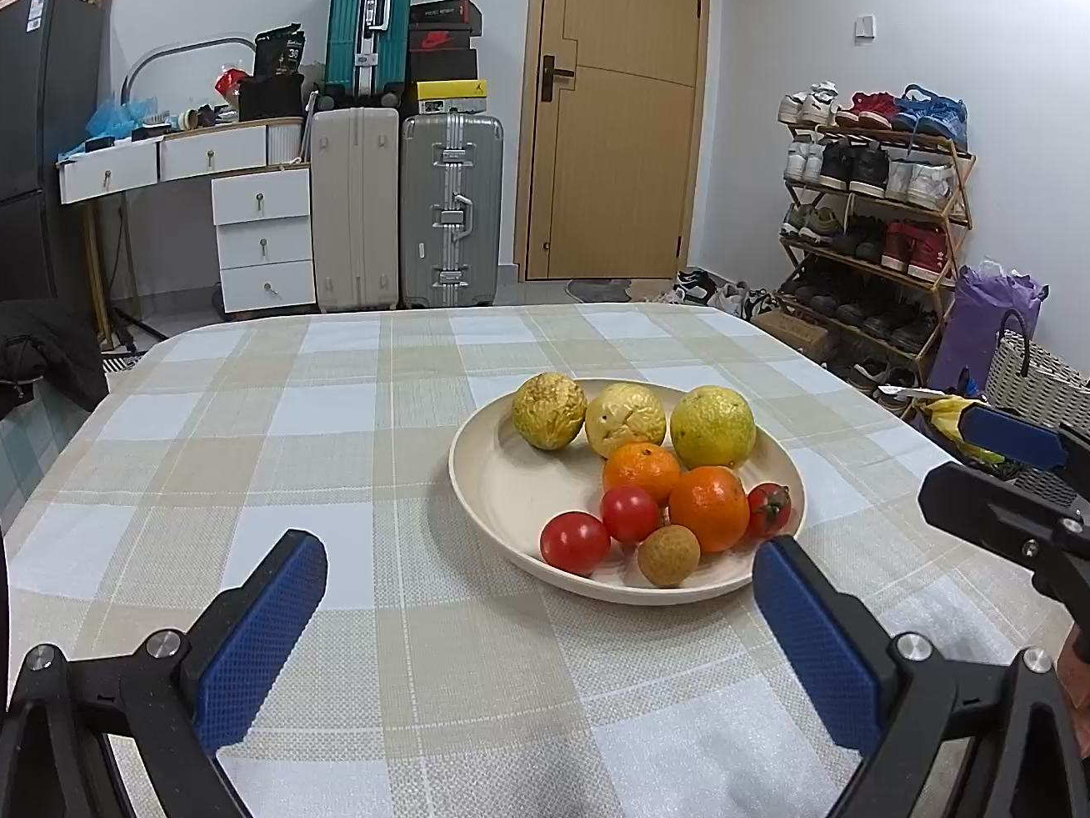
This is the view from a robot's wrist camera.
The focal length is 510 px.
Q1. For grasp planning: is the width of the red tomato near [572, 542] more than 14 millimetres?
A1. Yes

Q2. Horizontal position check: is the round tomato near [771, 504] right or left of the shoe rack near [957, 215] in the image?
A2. Left

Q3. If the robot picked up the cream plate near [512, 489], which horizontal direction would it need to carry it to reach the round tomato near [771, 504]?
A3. Right

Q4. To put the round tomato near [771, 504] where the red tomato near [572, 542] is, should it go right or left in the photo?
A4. Left

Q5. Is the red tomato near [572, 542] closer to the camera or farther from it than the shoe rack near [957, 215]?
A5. Closer

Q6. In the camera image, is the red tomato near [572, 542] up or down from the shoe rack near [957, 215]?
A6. Down

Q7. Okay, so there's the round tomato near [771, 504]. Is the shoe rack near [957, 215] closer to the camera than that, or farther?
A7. Farther

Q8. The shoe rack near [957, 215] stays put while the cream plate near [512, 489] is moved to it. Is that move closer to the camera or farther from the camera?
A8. Farther

